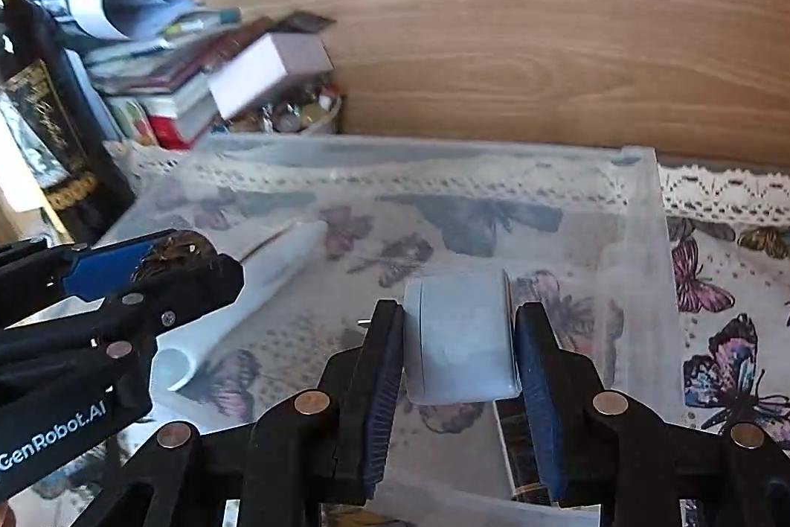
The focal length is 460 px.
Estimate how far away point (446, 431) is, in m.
0.177
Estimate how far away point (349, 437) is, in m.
0.069
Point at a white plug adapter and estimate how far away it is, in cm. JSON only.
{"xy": [460, 337], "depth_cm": 10.7}
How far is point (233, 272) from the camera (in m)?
0.148
